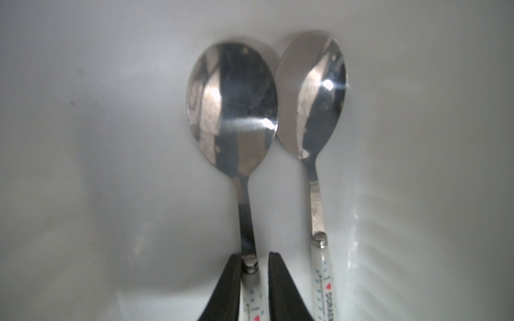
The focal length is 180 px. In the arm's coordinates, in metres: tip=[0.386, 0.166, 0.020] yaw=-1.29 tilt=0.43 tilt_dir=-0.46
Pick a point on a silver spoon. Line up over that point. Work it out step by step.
Silver spoon: at (311, 71)
Spot straight below the gripper: (255, 263)
Error right in the picture ≈ 0.019 m
Error up in the picture ≈ 0.087 m
Picture right, in the arm's axes = (cos(yaw), sin(yaw)) = (cos(-1.29), sin(-1.29)) = (0.277, -0.961)
Picture up, in the arm's axes = (-sin(yaw), cos(yaw)) = (0.961, 0.277)
Move = error right × picture right + error up × picture up = 0.019 × (0.277, -0.961) + 0.087 × (0.961, 0.277) = (0.089, 0.006) m
Target = tip + move = (0.386, 0.166) + (0.089, 0.006) = (0.475, 0.172) m
Distance to move = √(0.089² + 0.006²) = 0.089 m
Lined up before the move (within 0.02 m)? 0.089 ≥ 0.02, so no
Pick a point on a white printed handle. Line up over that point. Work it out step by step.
White printed handle: at (324, 290)
Spot straight below the gripper: (255, 263)
Error right in the picture ≈ 0.043 m
Error up in the picture ≈ -0.025 m
Picture right, in the arm's axes = (cos(yaw), sin(yaw)) = (cos(-1.29), sin(-1.29)) = (0.277, -0.961)
Picture up, in the arm's axes = (-sin(yaw), cos(yaw)) = (0.961, 0.277)
Move = error right × picture right + error up × picture up = 0.043 × (0.277, -0.961) + (-0.025) × (0.961, 0.277) = (-0.012, -0.048) m
Target = tip + move = (0.386, 0.166) + (-0.012, -0.048) = (0.374, 0.118) m
Distance to move = √((-0.012)² + (-0.048)²) = 0.049 m
Lined up before the move (within 0.02 m)? 0.049 ≥ 0.02, so no
